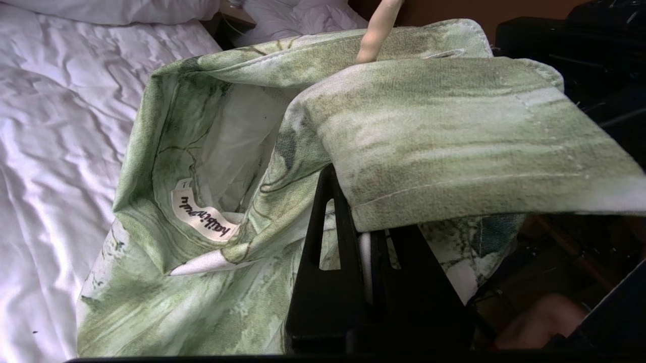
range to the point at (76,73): 59.1 centimetres.
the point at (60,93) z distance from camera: 53.8 centimetres.
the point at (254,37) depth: 165.9 centimetres.
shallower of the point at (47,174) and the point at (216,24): The point at (47,174).
